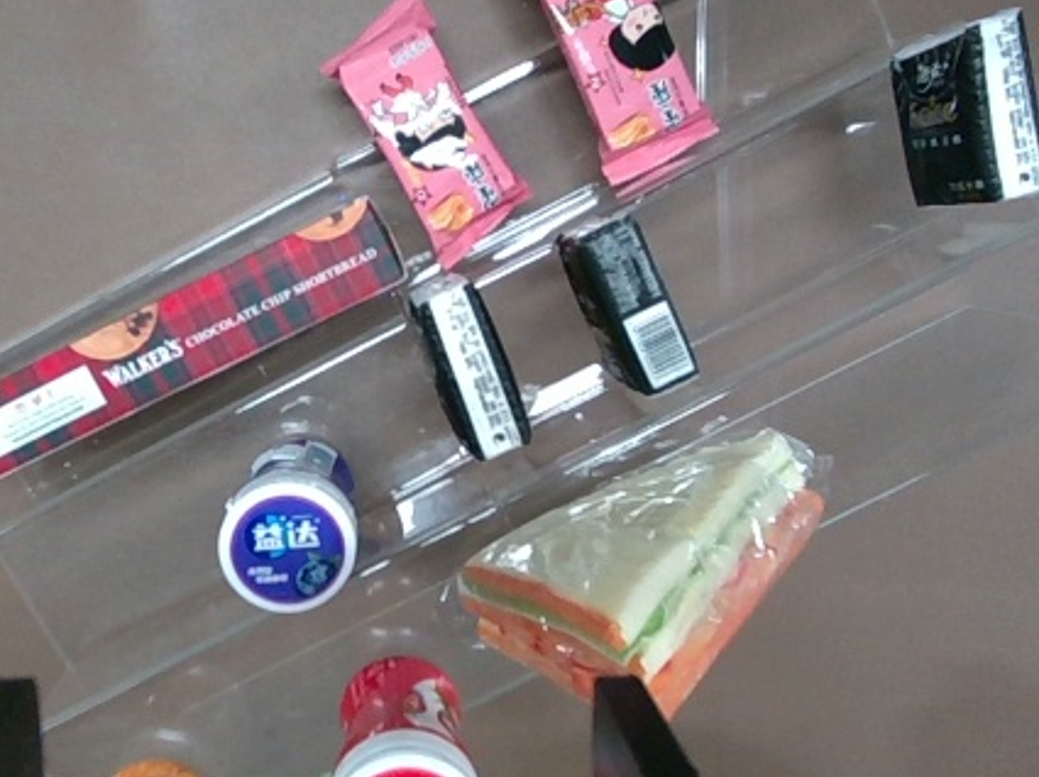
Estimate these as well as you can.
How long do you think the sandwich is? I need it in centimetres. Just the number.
13.8
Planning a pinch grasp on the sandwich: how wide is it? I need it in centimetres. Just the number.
7.7
